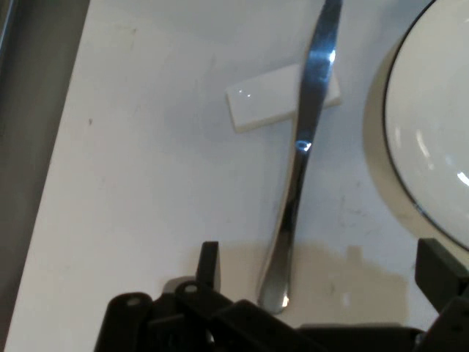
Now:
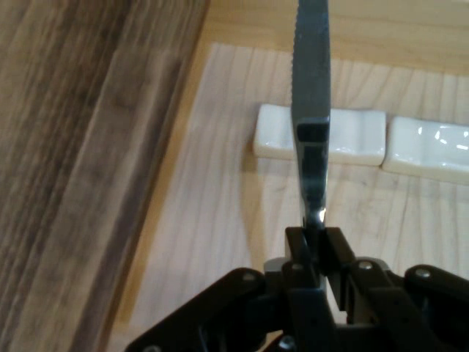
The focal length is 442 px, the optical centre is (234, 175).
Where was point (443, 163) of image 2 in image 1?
out of view
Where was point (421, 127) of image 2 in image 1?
out of view
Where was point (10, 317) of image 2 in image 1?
out of view
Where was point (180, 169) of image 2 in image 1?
out of view
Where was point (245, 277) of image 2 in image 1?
on the gripper
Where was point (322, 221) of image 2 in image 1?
moved
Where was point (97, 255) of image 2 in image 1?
out of view
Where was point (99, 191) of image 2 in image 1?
out of view
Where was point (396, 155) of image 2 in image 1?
out of view
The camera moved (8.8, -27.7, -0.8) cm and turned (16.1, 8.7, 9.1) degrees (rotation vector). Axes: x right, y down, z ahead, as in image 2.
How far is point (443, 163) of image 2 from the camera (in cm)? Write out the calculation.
Same point in image 1: out of view, so can't triangulate
Depth by eye ≈ 34.6 cm
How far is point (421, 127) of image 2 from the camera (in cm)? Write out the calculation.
Same point in image 1: out of view, so can't triangulate
Depth by eye ≈ 35.7 cm
